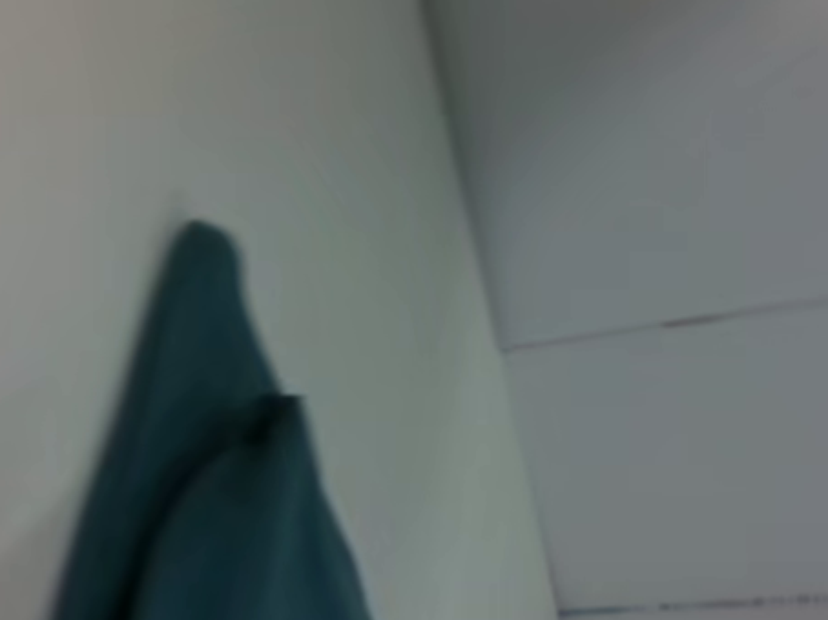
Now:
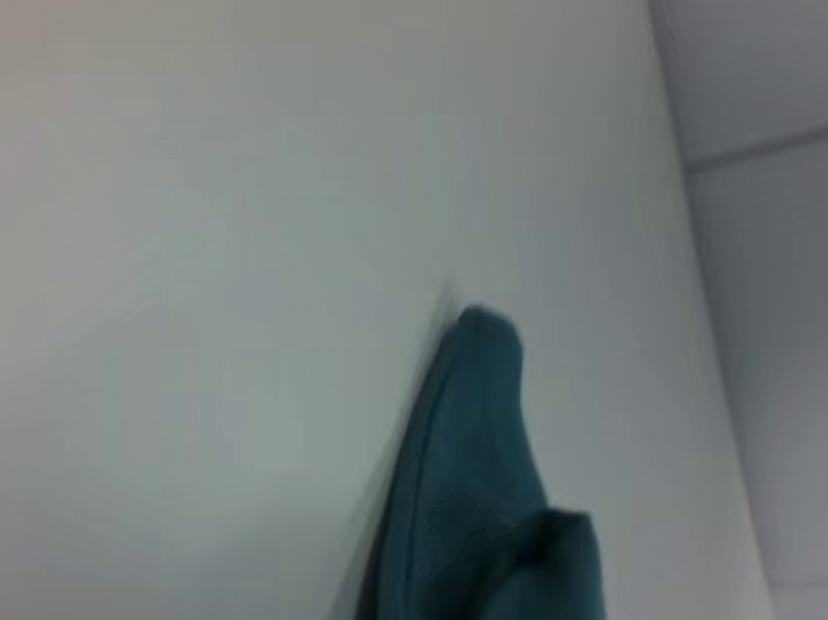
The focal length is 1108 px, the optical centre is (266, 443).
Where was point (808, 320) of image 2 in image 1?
[537, 77]
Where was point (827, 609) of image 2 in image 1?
[550, 365]
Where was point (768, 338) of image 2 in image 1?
[500, 96]
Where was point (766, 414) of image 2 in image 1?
[498, 176]
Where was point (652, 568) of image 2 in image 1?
[351, 322]
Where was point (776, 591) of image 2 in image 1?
[505, 350]
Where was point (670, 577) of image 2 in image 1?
[374, 332]
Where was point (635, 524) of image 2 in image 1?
[331, 278]
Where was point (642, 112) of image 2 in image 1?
out of view
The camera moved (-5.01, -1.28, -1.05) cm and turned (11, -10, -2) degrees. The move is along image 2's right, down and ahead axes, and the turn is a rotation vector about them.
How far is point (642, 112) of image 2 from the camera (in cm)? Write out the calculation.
Match in image 1: out of view, so can't triangulate
Depth by eye ≈ 75.9 cm
